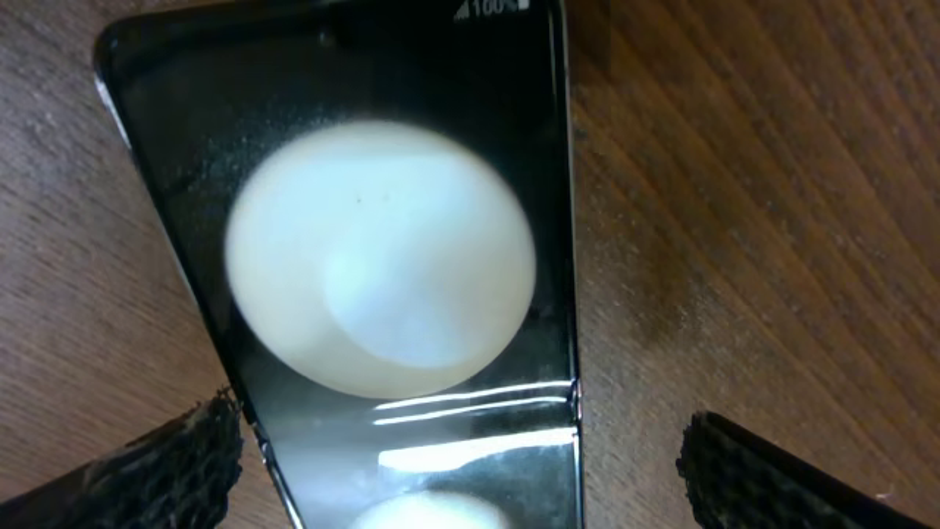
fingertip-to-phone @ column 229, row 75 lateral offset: left by 1.5 inches
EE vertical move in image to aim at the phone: up
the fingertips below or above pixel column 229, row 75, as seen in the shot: below
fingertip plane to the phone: 0.4 inches
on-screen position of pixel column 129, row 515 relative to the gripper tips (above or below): below
